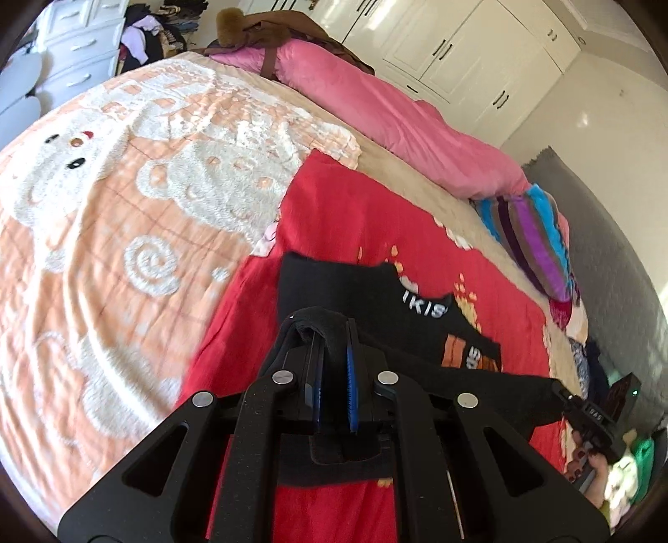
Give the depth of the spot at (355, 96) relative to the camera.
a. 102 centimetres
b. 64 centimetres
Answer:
b
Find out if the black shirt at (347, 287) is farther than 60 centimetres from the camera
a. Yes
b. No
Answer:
b
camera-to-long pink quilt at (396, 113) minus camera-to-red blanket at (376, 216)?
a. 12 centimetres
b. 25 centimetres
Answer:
b
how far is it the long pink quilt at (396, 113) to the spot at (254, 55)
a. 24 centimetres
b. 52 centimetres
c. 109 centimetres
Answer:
b
